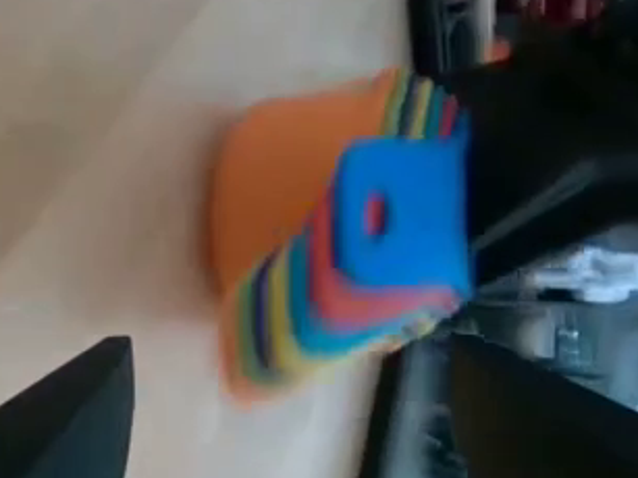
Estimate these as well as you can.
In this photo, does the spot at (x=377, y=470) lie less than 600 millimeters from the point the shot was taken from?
Yes.
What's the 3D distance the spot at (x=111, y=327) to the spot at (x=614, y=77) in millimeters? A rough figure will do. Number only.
154
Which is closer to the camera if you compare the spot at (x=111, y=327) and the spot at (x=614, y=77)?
spot at (x=111, y=327)
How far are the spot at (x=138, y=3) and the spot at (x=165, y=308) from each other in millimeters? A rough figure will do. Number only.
74
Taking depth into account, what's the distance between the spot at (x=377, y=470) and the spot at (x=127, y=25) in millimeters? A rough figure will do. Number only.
331
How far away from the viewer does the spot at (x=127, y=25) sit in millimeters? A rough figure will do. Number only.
146
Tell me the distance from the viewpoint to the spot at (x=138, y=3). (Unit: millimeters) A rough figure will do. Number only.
150
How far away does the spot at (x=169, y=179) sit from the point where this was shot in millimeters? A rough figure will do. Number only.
168
